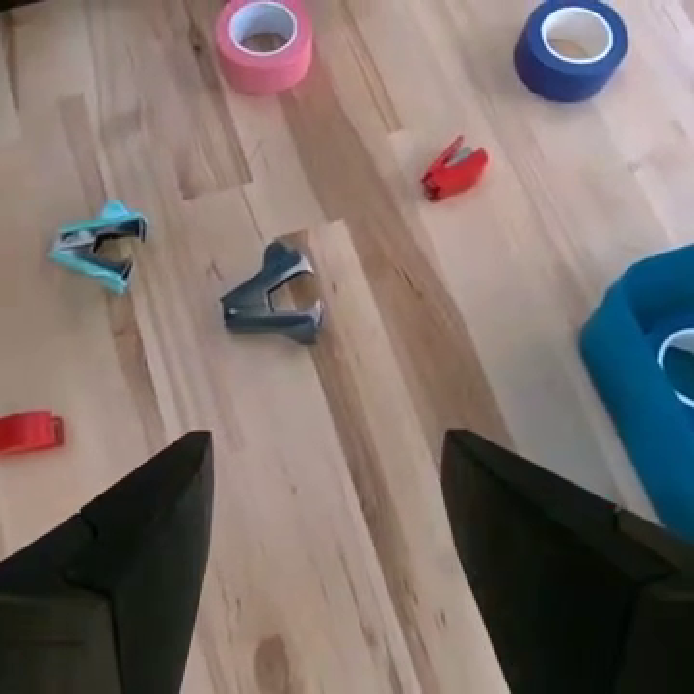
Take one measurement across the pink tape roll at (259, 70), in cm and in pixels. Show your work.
Physical size ≈ 5.7 cm
Edge pixels: (218, 47), (311, 47)
Size in the image = 311 − 218 = 93 px
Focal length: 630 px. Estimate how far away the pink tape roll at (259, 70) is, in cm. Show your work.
Distance = focal length × physical size / size in the image = 630 × 5.7 / 93 = 38.6 cm
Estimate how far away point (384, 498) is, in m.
0.33
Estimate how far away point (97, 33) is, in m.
0.42
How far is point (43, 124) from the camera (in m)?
0.40
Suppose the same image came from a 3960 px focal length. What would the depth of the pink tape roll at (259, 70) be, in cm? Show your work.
Distance = focal length × physical size / size in the image = 3960 × 5.7 / 93 = 242.7 cm
